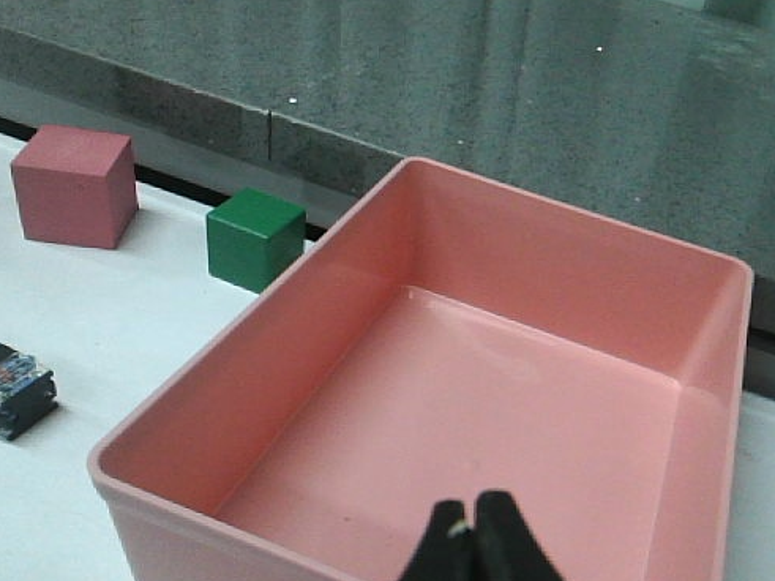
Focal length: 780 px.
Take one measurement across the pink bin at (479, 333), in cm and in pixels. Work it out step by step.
True span ~ 25.7 cm
Opposite edges: (150, 398), (731, 457)
Span in the image = sqrt((731 - 150)**2 + (457 - 398)**2) = 584 px
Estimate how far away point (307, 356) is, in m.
0.45
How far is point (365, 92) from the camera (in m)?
0.61
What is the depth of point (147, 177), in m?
0.62
